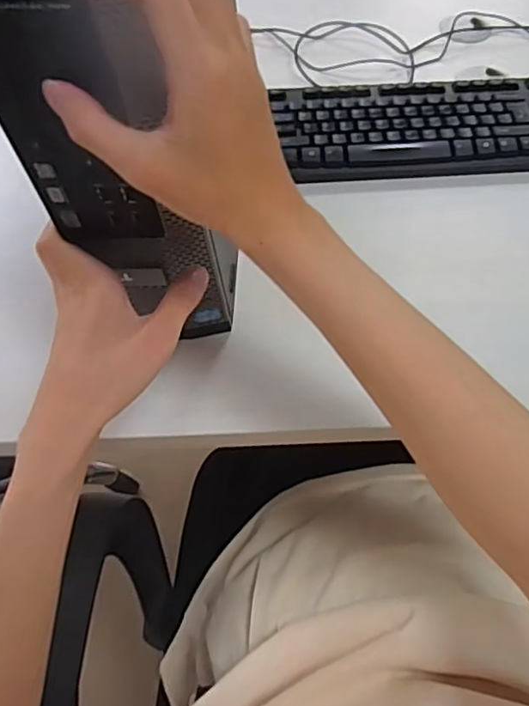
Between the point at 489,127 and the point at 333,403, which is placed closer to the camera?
the point at 333,403

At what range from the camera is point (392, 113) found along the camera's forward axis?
1.954ft

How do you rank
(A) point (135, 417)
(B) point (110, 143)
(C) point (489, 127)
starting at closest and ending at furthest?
1. (B) point (110, 143)
2. (A) point (135, 417)
3. (C) point (489, 127)

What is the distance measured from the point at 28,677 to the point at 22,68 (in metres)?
0.352

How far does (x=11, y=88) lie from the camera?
0.983 feet

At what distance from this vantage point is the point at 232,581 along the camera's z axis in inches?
20.90

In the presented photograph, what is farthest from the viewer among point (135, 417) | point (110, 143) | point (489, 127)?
point (489, 127)

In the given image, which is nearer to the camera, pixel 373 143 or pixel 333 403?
pixel 333 403

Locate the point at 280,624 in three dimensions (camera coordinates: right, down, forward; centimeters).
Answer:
(1.6, 19.8, 46.8)

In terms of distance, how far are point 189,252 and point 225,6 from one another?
0.561 ft

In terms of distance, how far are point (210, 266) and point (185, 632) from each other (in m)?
0.380

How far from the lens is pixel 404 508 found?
496 millimetres

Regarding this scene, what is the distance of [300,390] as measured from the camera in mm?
492

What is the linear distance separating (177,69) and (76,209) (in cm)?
13.9

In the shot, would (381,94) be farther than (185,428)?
Yes

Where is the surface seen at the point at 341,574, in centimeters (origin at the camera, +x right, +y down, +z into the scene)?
(6.3, 16.6, 47.3)

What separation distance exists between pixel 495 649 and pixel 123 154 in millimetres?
374

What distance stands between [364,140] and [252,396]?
29.2 cm

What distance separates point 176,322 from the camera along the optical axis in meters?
0.375

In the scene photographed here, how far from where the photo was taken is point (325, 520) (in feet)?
1.670

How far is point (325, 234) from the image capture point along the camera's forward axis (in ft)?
1.037

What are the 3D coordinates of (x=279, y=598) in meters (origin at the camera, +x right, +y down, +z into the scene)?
(0.016, 0.184, 0.481)

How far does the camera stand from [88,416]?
13.98 inches
